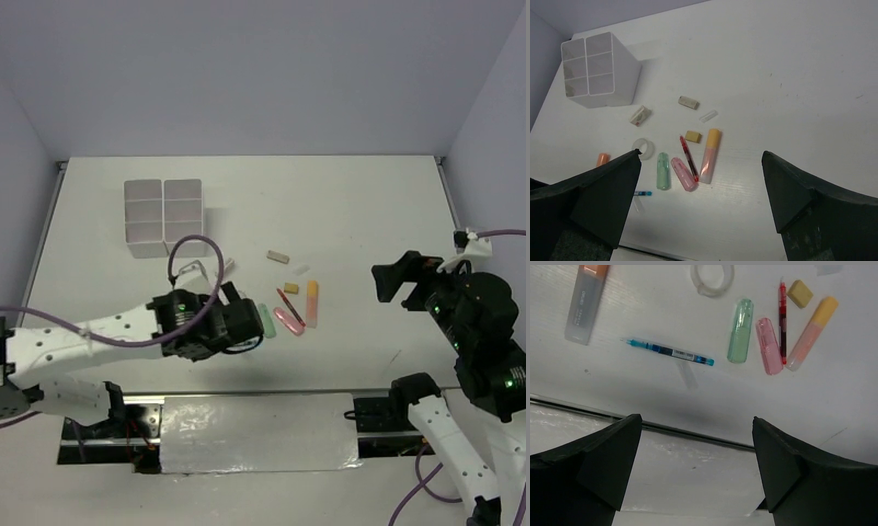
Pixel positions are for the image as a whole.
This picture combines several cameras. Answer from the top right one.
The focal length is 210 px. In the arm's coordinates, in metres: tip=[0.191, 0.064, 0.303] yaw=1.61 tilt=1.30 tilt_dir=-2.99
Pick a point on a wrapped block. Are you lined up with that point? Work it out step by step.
Wrapped block: pixel (640, 115)
Where the gripper would land if lowered vertically: (763, 196)
Gap right in the image ≈ -0.289 m
Gap up in the image ≈ 0.205 m
Image right, in the arm's axes = (cos(yaw), sin(yaw)) = (cos(1.61), sin(1.61)) = (-0.039, 0.999)
Image up, in the arm's axes = (-sin(yaw), cos(yaw)) = (-0.999, -0.039)
Move = gap right · image right + gap up · image up = -0.289 · (-0.039, 0.999) + 0.205 · (-0.999, -0.039) = (-0.194, -0.297) m
Target = tip + move = (0.191, 0.064) + (-0.194, -0.297) = (-0.003, -0.233) m
Length of the move = √((-0.194)² + (-0.297)²) = 0.355 m
Lined up (within 0.02 m)? 0.355 ≥ 0.02, so no
